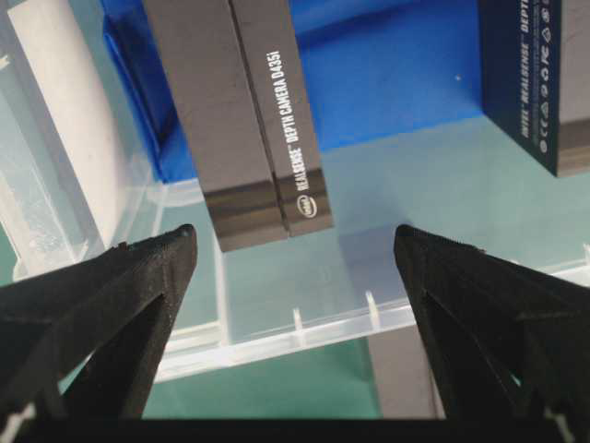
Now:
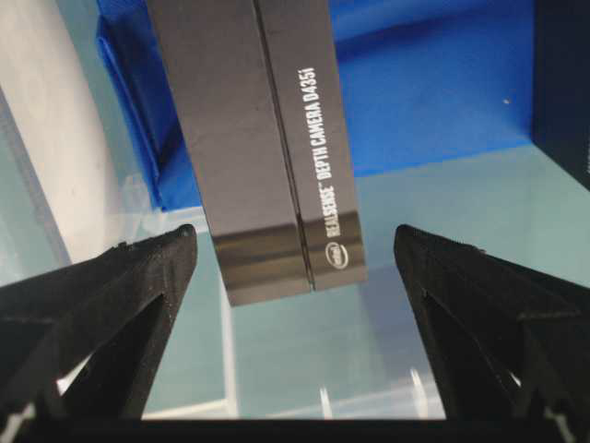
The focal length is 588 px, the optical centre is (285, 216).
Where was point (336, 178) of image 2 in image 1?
[302, 141]
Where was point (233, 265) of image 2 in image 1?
[222, 217]
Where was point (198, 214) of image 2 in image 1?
[195, 186]
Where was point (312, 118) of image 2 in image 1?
[279, 92]
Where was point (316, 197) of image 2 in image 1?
[287, 158]
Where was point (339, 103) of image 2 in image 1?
[301, 79]
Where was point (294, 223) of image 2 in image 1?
[270, 180]
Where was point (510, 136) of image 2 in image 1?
[463, 109]
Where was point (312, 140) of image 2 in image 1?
[281, 110]
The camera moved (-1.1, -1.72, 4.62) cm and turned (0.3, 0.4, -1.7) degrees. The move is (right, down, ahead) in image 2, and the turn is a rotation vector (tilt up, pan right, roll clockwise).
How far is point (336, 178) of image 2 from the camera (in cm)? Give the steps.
Match in image 1: (302, 141)
Lens distortion: small
With the camera's turn undone = (302, 141) rotated by (-0.3, -0.4, 1.7) degrees = (300, 145)
Shift in x = 300 − 336 = -36 px
Pixels from centre = 300 − 285 = 15 px
Depth = (focal length × move right − pixels from centre × move ahead) ÷ shift = (588 × (-1.1) − 15 × 4.62) ÷ (-36) = (-646.8 − 69.3) ÷ (-36) = -716.1 ÷ (-36) = 19.9 cm
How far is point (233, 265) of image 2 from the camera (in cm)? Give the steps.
Match in image 1: (222, 217)
Lens distortion: small
With the camera's turn undone = (222, 217) rotated by (-0.3, -0.4, 1.7) degrees = (218, 218)
Shift in y = 218 − 265 = -47 px
Pixels from centre = 218 − 216 = 2 px
Depth = (focal length × move down − pixels from centre × move ahead) ÷ shift = (588 × (-1.72) − 2 × 4.62) ÷ (-47) = (-1011.36 − 9.24) ÷ (-47) = -1020.6 ÷ (-47) = 21.7 cm
